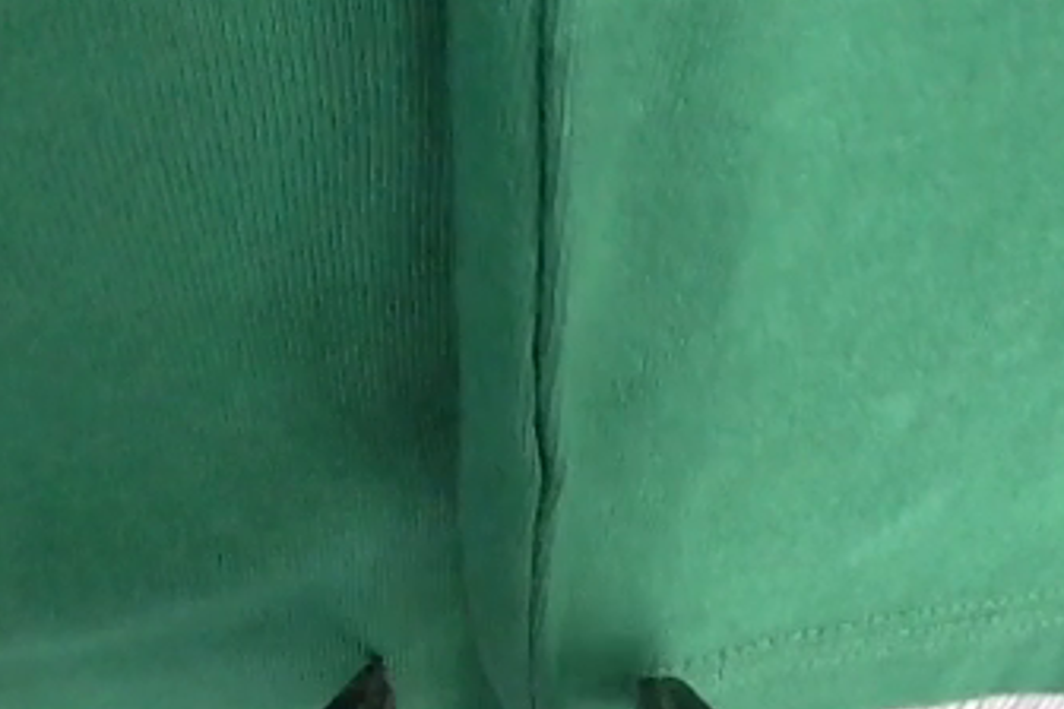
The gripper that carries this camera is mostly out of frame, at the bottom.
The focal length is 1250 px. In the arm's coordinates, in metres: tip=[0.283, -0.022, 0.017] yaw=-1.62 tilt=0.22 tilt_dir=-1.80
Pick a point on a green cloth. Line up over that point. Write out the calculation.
Green cloth: pixel (824, 245)
Where the gripper would land: (523, 687)
Error right in the image ≈ 0.026 m
Error up in the image ≈ 0.062 m
Image right, in the arm's axes = (cos(yaw), sin(yaw)) = (cos(-1.62), sin(-1.62)) = (-0.049, -0.999)
Image up, in the arm's axes = (-sin(yaw), cos(yaw)) = (0.999, -0.049)
Move = error right × image right + error up × image up = 0.026 × (-0.049, -0.999) + 0.062 × (0.999, -0.049) = (0.061, -0.029) m
Target = tip + move = (0.283, -0.022) + (0.061, -0.029) = (0.344, -0.051) m
Length of the move = √(0.061² + (-0.029)²) = 0.068 m
Already lined up (within 0.02 m)? 0.068 ≥ 0.02, so no
